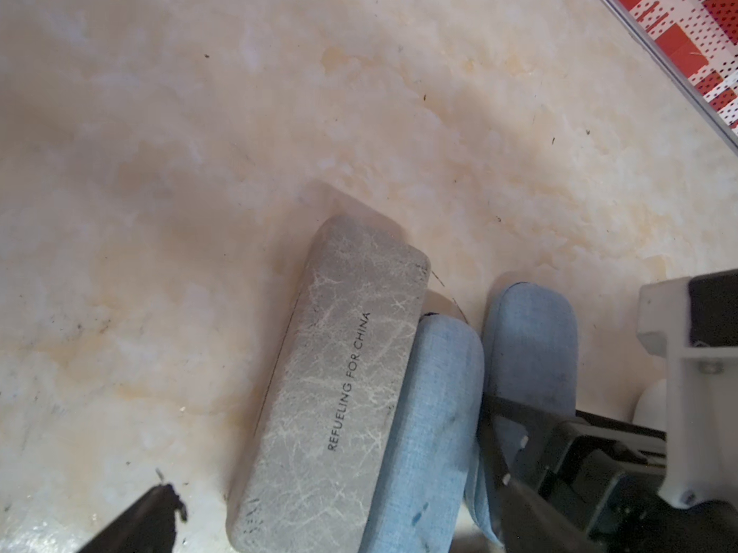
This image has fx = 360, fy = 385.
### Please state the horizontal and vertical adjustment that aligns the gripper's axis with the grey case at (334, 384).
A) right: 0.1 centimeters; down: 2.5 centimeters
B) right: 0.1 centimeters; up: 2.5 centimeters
A

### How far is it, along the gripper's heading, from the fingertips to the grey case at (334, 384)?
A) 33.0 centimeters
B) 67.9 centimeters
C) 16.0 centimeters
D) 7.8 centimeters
D

